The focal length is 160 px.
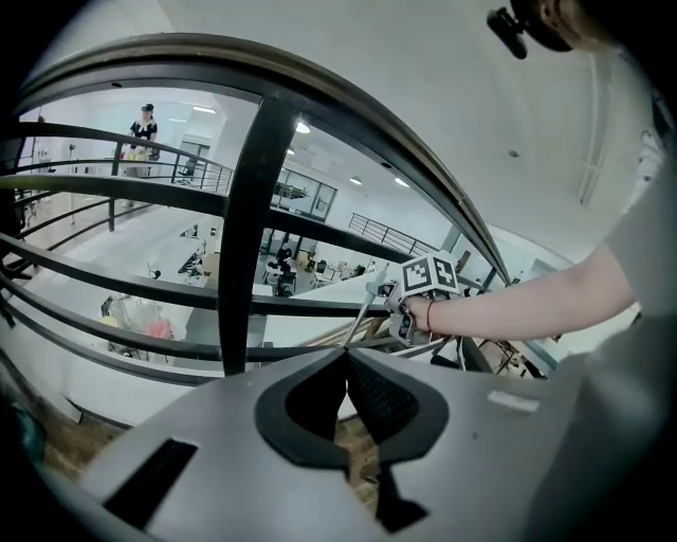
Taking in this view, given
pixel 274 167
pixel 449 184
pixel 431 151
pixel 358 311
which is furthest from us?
pixel 358 311

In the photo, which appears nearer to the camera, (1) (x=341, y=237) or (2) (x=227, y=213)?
(2) (x=227, y=213)

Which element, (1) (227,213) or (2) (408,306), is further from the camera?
(2) (408,306)

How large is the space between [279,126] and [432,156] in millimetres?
288

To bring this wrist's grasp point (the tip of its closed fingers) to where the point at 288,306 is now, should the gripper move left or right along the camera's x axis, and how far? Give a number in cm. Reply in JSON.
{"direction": "left", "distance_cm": 12.4}

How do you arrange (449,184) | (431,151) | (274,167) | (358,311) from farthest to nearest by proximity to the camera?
(358,311) > (449,184) > (431,151) > (274,167)

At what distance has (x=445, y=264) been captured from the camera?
0.837ft

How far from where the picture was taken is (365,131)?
20.2cm

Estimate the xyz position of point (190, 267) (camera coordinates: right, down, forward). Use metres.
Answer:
(-3.583, -0.051, 3.023)

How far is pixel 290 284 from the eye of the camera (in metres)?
5.395

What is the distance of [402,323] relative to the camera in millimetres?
283

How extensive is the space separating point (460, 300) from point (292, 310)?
335mm

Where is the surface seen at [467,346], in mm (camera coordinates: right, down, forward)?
(430, 263, 430)

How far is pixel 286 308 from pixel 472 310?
35.4 centimetres

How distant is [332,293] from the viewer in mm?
2294

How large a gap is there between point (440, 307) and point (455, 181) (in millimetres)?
318

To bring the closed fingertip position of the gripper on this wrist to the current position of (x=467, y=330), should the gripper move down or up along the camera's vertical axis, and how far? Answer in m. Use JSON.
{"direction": "down", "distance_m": 0.044}

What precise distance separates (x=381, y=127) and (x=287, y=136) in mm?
147

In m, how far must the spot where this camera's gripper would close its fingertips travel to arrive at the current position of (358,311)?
0.341

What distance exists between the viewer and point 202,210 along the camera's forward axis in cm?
17.7

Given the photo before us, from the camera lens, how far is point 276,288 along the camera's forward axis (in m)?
5.107

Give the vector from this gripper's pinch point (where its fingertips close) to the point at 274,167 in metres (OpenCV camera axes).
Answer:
(-0.098, -0.192, 0.078)

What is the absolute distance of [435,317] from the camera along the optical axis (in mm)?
243

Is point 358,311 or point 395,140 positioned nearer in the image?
point 395,140

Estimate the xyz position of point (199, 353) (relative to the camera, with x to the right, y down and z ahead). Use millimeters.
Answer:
(-358, 213, 301)

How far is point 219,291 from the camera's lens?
24.0cm

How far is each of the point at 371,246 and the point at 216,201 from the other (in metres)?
0.283
